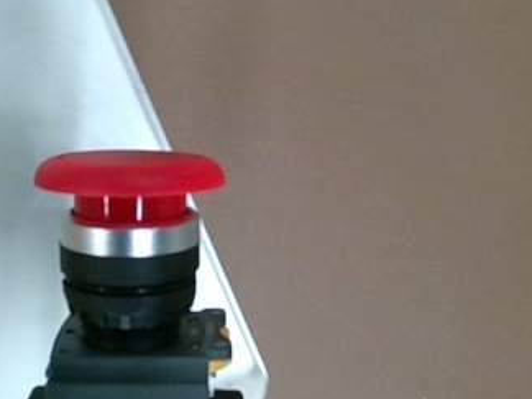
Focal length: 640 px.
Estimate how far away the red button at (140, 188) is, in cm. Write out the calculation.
Actual size ≈ 3.9 cm
Opposite edges: (41, 188), (217, 188)
Size in the image = 217 - 41 = 176 px
Depth = focal length × actual size / size in the image = 640 × 3.9 / 176 = 14.2 cm
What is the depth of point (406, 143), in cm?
43.0
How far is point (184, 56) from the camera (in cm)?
40.4
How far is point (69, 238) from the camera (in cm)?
13.7
